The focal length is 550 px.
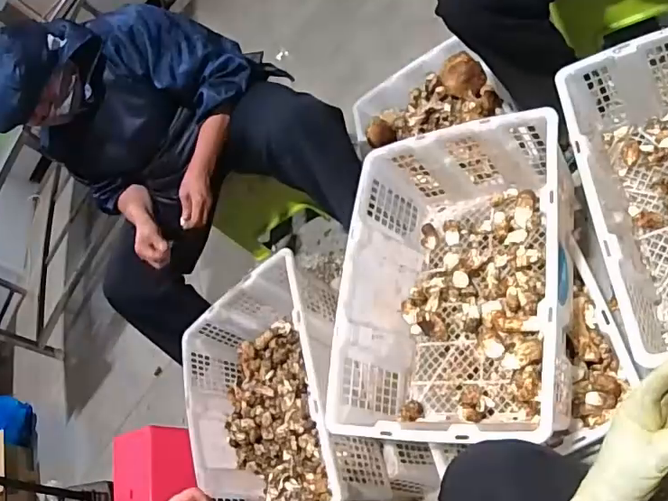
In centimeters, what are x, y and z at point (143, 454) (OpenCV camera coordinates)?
(-52.4, 48.6, 130.1)

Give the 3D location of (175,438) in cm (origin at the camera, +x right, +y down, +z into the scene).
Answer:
(-39.2, 40.8, 119.6)

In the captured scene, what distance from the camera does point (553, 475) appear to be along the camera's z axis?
48.3 cm

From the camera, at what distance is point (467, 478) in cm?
50.5

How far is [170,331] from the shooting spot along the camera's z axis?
1.326 meters

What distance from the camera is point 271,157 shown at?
103.0 centimetres

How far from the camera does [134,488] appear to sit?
50.81 inches

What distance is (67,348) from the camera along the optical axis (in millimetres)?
3064

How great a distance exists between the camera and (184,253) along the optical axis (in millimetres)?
1391

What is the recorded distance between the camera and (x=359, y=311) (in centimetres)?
87.7

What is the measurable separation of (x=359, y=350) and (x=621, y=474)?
0.544m

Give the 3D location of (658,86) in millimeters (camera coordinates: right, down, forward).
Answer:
(497, -279, 748)

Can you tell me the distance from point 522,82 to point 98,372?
8.092 feet

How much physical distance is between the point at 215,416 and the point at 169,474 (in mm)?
223

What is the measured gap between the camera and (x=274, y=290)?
3.650 feet

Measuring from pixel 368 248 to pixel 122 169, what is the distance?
2.186 ft
